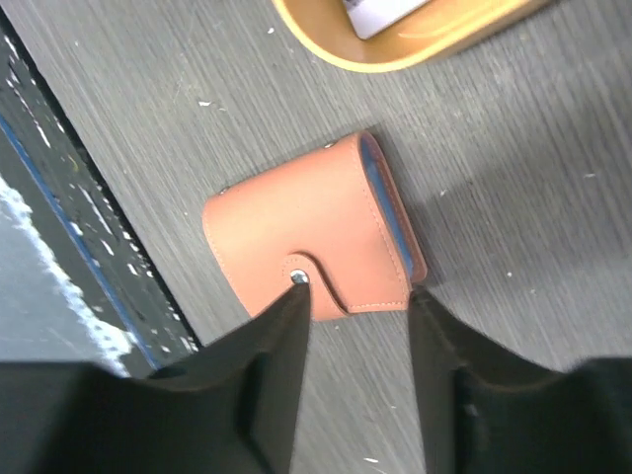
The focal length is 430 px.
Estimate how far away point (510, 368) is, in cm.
7.5
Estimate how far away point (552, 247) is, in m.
0.170
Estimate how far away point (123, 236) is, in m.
0.300
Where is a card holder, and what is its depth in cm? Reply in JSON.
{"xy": [307, 224], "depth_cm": 19.4}
